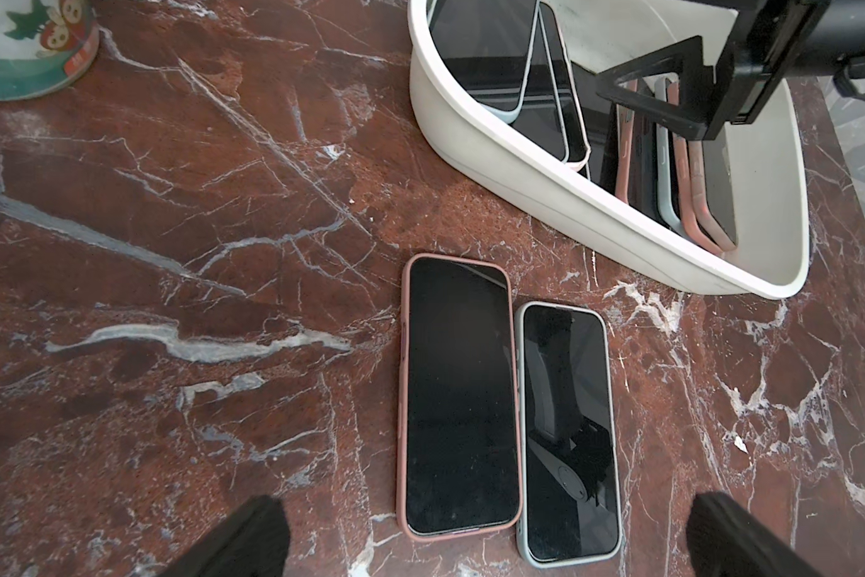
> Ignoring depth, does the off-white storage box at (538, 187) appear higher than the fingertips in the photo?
Yes
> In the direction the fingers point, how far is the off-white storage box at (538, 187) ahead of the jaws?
0.199 m
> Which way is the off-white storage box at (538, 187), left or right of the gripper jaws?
Right
